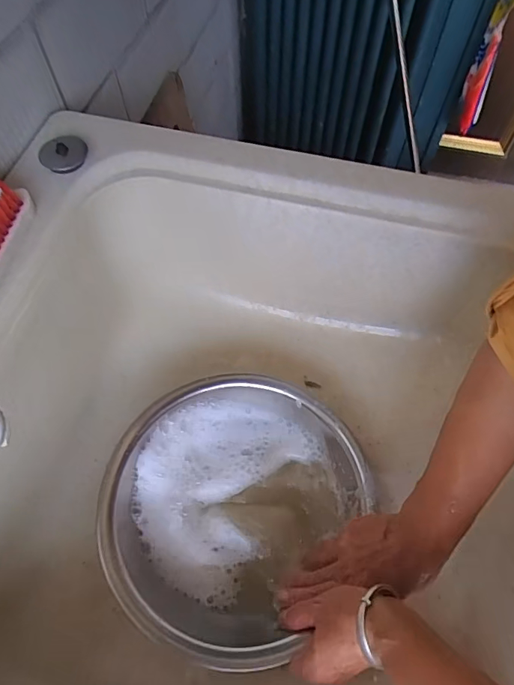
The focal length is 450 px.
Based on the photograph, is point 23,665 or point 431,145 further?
point 431,145

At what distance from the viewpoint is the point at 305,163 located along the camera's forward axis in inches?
17.62

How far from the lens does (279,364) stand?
0.563 metres

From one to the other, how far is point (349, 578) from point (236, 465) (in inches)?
6.40

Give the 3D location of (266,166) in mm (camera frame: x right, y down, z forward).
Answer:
(9, -177, 447)

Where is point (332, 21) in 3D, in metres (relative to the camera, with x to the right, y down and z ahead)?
(0.201, -0.859, 1.190)

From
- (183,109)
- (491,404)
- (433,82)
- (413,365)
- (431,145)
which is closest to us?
(491,404)

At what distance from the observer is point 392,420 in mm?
522

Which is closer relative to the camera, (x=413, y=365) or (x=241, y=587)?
(x=241, y=587)

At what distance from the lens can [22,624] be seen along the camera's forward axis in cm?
39.8

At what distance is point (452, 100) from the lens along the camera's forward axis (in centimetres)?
118.5

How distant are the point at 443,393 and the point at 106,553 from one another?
1.276 feet

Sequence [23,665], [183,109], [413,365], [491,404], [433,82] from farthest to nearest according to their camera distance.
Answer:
[433,82]
[183,109]
[413,365]
[23,665]
[491,404]

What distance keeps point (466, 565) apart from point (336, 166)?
0.404 meters

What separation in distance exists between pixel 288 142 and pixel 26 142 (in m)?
1.555

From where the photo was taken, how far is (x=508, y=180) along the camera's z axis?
4.638ft

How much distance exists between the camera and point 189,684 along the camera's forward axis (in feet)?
1.315

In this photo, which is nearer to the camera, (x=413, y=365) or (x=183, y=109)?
(x=413, y=365)

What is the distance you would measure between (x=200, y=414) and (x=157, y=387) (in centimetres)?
8.0

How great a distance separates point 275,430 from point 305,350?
0.371 ft

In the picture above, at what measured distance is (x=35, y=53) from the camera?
1.470 ft

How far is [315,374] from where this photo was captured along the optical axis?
1.823 ft

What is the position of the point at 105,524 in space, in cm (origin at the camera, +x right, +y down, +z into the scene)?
(-13.9, 16.8, 40.9)
